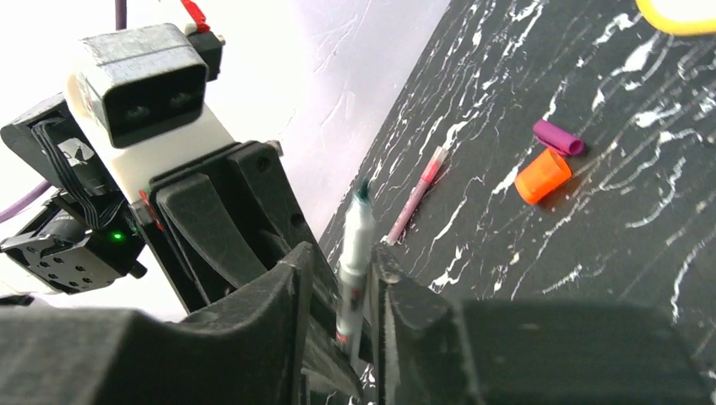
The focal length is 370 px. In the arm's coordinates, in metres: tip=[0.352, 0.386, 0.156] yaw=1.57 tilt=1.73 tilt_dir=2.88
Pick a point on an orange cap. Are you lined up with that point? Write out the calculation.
Orange cap: at (548, 172)
Going straight down, the gripper lands at: (565, 352)
Gap right in the picture ≈ 0.058 m (measured in the arm's xy plane; from this camera angle, the point appears left of the landing spot)
Gap up in the picture ≈ 0.088 m
Picture right, in the arm's axes = (cos(yaw), sin(yaw)) = (cos(1.57), sin(1.57)) = (0.001, 1.000)
Picture up, in the arm's axes = (-sin(yaw), cos(yaw)) = (-1.000, 0.001)
Move = gap right × picture right + gap up × picture up = 0.058 × (0.001, 1.000) + 0.088 × (-1.000, 0.001) = (-0.088, 0.058) m
New position = tip + move = (0.352, 0.386) + (-0.088, 0.058) = (0.264, 0.444) m
Distance to move = √((-0.088)² + 0.058²) = 0.105 m
Lined up (within 0.02 m)? 0.105 ≥ 0.02, so no
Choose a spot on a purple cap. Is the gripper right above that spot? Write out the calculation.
Purple cap: at (550, 134)
Going straight down, the gripper lands at: (565, 352)
Gap right in the picture ≈ 0.076 m (measured in the arm's xy plane; from this camera angle, the point appears left of the landing spot)
Gap up in the picture ≈ 0.115 m
Picture right, in the arm's axes = (cos(yaw), sin(yaw)) = (cos(1.57), sin(1.57)) = (0.001, 1.000)
Picture up, in the arm's axes = (-sin(yaw), cos(yaw)) = (-1.000, 0.001)
Move = gap right × picture right + gap up × picture up = 0.076 × (0.001, 1.000) + 0.115 × (-1.000, 0.001) = (-0.115, 0.076) m
New position = tip + move = (0.352, 0.386) + (-0.115, 0.076) = (0.237, 0.462) m
Distance to move = √((-0.115)² + 0.076²) = 0.138 m
Lined up (within 0.02 m)? 0.138 ≥ 0.02, so no
